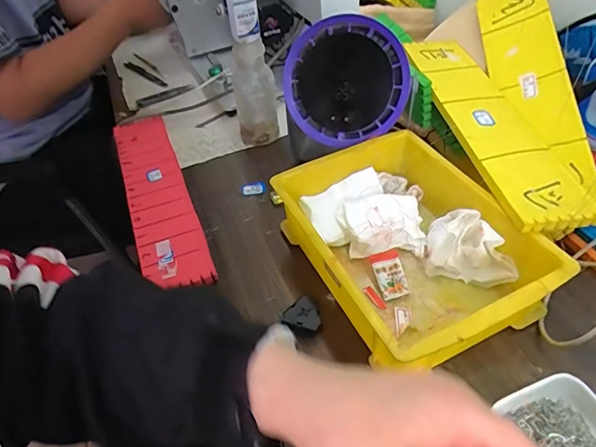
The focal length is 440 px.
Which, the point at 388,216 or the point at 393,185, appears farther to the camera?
the point at 393,185

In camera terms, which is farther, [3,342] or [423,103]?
[423,103]

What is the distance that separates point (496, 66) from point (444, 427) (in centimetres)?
50.0

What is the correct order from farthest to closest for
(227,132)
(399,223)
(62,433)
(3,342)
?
(227,132) > (399,223) > (62,433) > (3,342)

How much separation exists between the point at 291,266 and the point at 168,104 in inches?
15.82

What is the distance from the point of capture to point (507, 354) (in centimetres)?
38.5

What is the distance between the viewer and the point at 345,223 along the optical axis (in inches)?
18.23

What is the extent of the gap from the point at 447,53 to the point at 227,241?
390mm

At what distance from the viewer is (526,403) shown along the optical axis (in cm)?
34.1

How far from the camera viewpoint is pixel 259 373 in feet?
0.78

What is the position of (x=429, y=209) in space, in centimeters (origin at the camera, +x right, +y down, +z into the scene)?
(14.9, -1.6, 49.3)

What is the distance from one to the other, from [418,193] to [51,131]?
697mm

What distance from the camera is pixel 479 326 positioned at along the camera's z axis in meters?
0.33

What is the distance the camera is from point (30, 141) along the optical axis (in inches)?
31.64

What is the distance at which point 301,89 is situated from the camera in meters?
0.54

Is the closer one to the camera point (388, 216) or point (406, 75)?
point (388, 216)

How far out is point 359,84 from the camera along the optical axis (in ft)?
1.65

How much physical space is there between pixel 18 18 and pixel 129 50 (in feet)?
0.67

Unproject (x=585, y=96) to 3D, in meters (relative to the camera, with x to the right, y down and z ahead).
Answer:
(0.348, -0.154, 0.529)

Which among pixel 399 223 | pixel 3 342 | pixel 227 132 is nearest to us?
pixel 3 342

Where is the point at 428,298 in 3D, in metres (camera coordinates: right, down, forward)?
(0.128, 0.074, 0.428)

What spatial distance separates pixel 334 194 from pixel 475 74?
25.7 centimetres

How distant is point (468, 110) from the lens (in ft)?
1.66
